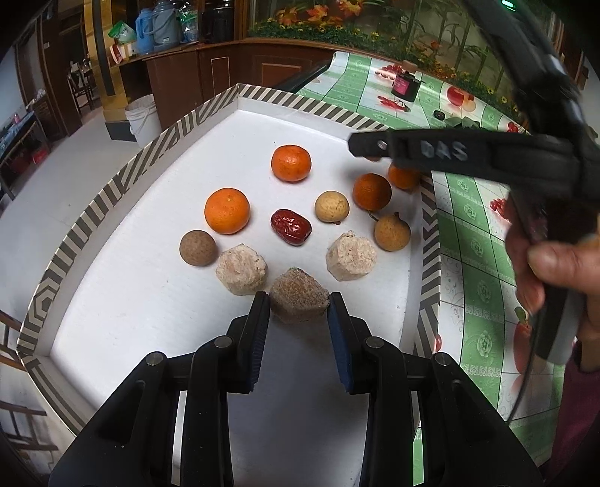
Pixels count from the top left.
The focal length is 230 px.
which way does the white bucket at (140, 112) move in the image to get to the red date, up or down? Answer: Down
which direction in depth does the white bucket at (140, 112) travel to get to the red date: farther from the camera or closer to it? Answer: Closer
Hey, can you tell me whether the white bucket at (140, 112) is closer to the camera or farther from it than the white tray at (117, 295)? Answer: Farther
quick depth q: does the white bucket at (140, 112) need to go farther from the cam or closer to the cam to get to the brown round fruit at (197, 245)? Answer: Closer
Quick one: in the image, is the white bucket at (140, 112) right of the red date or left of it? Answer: Left
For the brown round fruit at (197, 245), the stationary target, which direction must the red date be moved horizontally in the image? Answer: Left
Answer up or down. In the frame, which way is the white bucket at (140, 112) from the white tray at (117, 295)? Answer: Up
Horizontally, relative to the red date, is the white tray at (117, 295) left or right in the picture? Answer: Left
